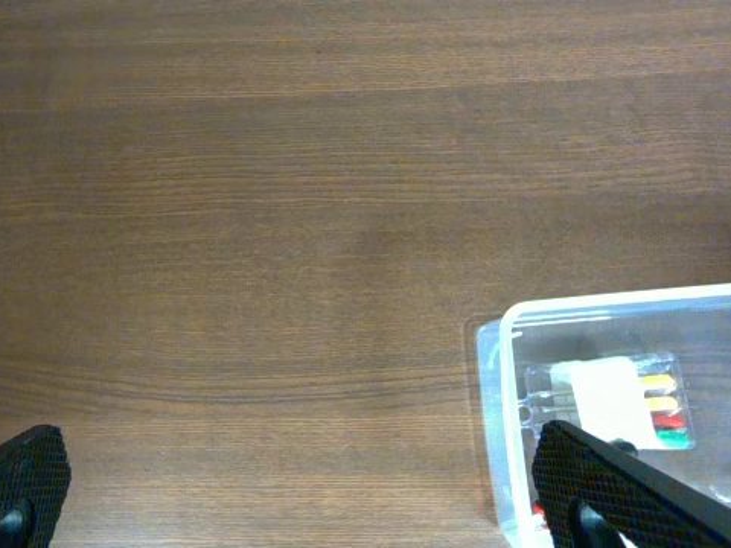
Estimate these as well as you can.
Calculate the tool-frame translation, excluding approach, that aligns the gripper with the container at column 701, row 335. right by 31.7 cm and down by 14.3 cm
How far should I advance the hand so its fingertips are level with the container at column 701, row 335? 26.0 cm
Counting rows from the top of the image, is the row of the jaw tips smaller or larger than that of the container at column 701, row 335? larger
